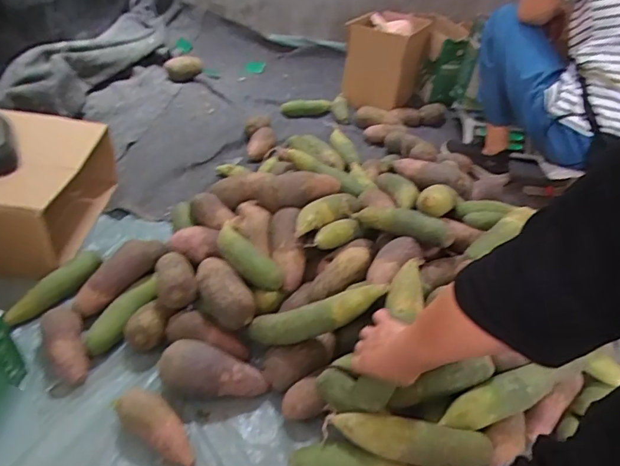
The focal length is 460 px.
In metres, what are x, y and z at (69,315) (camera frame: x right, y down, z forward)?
(-0.416, 0.142, 0.793)

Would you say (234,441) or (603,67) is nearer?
(234,441)

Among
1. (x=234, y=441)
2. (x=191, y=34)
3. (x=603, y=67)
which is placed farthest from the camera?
(x=191, y=34)

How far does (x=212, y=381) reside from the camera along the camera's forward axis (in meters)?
0.70

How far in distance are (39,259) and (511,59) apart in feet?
4.06

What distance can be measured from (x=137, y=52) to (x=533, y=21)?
4.874ft

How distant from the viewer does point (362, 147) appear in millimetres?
1574

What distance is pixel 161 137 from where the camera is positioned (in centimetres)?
146.1

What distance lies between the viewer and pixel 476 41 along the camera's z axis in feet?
5.07

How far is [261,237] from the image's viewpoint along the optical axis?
2.960 feet

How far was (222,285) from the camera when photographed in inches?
29.83

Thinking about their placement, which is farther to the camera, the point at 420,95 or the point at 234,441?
the point at 420,95

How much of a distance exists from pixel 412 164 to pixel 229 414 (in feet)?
2.42

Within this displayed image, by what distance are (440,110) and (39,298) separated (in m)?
1.48

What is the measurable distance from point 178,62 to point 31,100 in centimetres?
69.4

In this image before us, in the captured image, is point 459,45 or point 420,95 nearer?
point 459,45

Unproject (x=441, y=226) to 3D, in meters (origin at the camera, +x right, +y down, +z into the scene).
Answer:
(0.238, -0.011, 0.833)

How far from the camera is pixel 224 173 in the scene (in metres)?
1.26

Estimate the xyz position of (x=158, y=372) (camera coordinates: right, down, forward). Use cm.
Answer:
(-24.4, 22.4, 74.0)

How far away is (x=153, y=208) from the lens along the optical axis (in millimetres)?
1105

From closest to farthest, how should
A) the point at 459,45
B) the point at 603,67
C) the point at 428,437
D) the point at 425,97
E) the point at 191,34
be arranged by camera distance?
the point at 428,437
the point at 603,67
the point at 459,45
the point at 425,97
the point at 191,34

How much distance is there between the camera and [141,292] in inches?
33.06

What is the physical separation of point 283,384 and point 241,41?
6.017 feet
